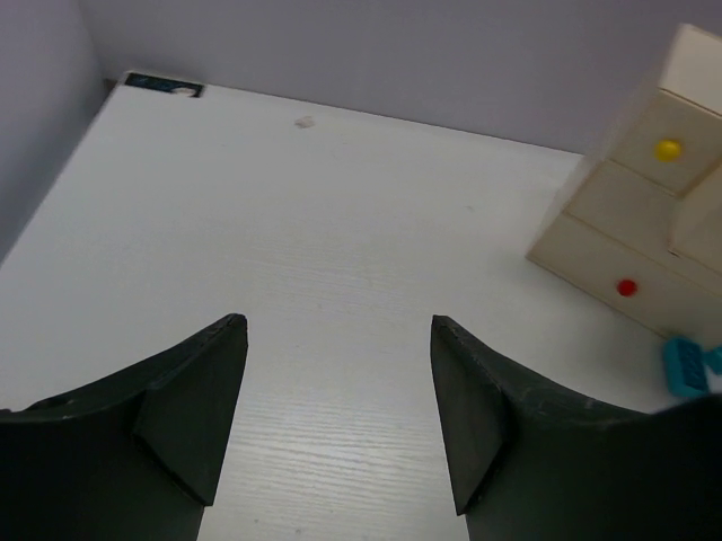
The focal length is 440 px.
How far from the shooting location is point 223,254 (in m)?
0.488

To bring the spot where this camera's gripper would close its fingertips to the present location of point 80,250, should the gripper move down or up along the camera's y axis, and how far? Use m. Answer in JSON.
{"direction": "up", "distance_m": 0.042}

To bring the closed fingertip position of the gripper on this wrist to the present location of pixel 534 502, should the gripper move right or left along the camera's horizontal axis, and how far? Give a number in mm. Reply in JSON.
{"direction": "right", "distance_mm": 33}

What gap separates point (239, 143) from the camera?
594 millimetres

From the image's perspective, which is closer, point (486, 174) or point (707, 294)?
point (707, 294)

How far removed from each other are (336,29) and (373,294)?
36.3 cm

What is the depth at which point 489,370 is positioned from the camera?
0.094m

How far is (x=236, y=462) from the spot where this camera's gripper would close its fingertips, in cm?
27.8

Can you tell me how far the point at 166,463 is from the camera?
0.286ft

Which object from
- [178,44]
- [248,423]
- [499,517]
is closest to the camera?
[499,517]

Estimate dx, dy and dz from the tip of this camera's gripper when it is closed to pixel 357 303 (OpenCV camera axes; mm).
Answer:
(10, 15, 331)

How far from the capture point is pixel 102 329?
41.6cm

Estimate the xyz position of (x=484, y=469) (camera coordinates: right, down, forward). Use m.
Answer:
(0.026, 0.038, 0.085)

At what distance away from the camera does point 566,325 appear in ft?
1.677

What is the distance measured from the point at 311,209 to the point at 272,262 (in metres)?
0.095

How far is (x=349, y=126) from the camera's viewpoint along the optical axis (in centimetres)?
65.3

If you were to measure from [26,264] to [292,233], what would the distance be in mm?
273

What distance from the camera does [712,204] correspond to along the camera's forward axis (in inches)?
13.04

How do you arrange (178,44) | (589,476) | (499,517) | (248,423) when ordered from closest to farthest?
(589,476), (499,517), (248,423), (178,44)

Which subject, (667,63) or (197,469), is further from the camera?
(667,63)

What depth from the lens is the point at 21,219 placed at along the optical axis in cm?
51.1

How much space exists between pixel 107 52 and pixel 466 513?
2.461 feet

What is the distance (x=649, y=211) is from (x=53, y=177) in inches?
27.40

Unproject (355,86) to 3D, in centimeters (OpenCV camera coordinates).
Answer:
(0.5, -27.7, 64.7)

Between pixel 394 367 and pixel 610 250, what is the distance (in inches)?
11.04

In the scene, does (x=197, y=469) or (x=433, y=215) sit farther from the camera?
(x=433, y=215)

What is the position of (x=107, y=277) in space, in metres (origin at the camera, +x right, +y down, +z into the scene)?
(-0.249, 0.003, 0.448)
